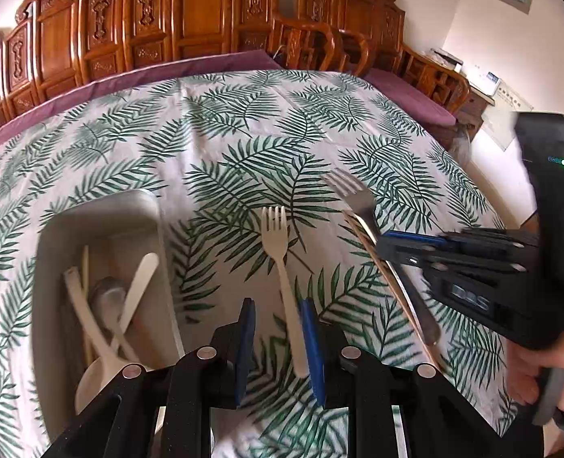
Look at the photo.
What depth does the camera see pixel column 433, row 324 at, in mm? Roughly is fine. 206
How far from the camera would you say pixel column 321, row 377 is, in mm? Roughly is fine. 71
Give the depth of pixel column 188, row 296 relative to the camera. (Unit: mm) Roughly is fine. 191
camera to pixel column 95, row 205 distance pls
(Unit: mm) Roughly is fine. 171
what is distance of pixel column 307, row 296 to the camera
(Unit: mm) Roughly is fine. 207
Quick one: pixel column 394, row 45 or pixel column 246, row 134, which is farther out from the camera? pixel column 394, row 45
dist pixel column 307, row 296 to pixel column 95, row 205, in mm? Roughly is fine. 203
